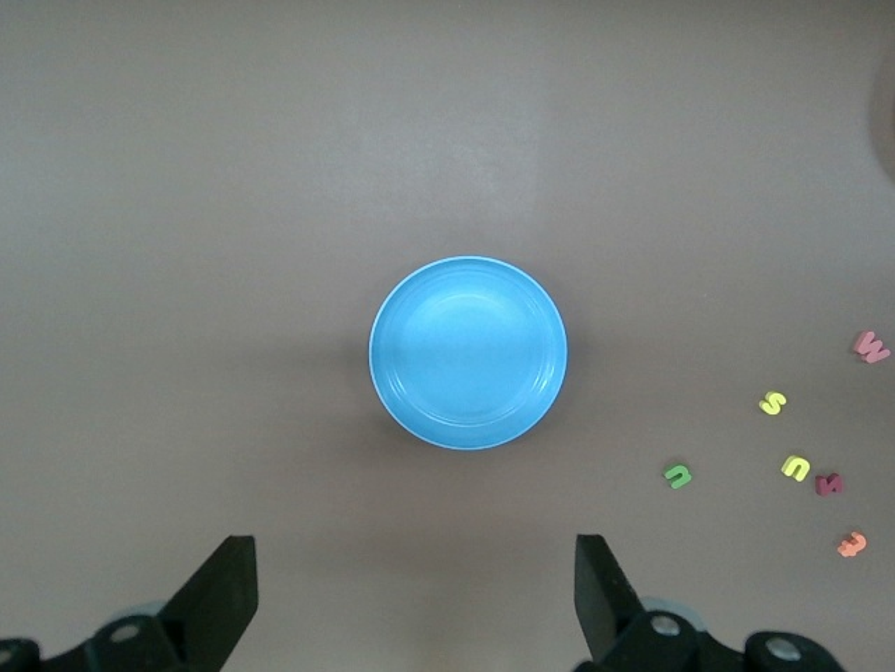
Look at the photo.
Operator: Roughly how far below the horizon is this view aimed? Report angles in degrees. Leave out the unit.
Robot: 80
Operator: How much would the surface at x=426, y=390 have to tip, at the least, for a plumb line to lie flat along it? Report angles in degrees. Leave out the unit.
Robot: 86
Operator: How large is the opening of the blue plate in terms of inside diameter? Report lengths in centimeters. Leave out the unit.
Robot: 18
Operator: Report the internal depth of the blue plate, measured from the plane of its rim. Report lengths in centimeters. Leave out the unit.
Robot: 2
